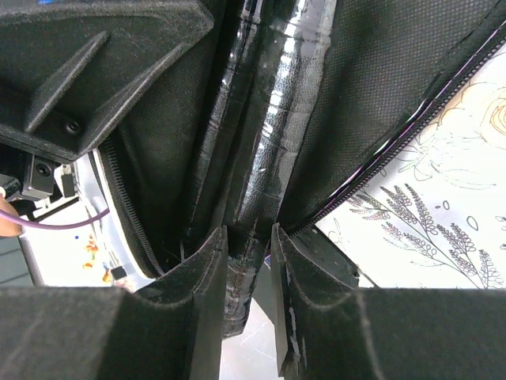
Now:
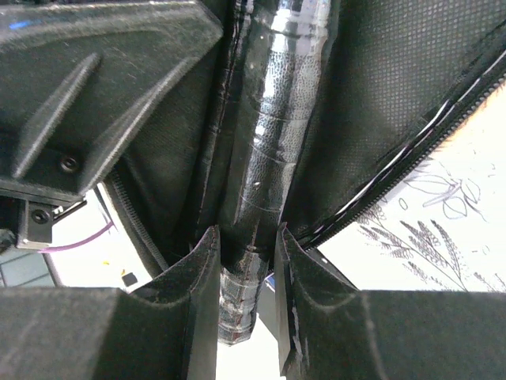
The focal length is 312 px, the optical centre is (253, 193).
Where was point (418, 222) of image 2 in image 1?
[394, 186]
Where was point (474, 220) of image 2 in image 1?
[438, 180]
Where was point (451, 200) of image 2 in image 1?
[420, 165]
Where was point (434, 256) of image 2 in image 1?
[406, 214]
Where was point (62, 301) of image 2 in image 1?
on the gripper
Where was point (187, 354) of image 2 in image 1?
on the gripper
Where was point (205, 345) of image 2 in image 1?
on the gripper
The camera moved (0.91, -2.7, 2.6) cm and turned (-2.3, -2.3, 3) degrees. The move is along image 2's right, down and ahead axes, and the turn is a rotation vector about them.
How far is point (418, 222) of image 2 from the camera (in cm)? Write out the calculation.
In image 1: (394, 186)
Lens distortion: small
Without the rotation = (394, 186) rotated by (2.3, 2.3, -3) degrees = (409, 165)
Shift in y = 165 - 222 = -57 px
Pixels from centre = 165 - 193 = -28 px
Depth = (focal length * move down - pixels from centre * move ahead) / shift = (312 * (-2.7) - (-28) * 2.6) / (-57) = (-842.4 - (-72.8)) / (-57) = -769.6 / (-57) = 13.5 cm
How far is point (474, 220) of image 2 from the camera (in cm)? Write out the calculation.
In image 1: (438, 180)
Lens distortion: small
Without the rotation = (438, 180) rotated by (2.3, 2.3, -3) degrees = (455, 157)
Shift in y = 157 - 220 = -63 px
Pixels from centre = 157 - 193 = -36 px
Depth = (focal length * move down - pixels from centre * move ahead) / shift = (312 * (-2.7) - (-36) * 2.6) / (-63) = (-842.4 - (-93.6)) / (-63) = -748.8 / (-63) = 11.9 cm
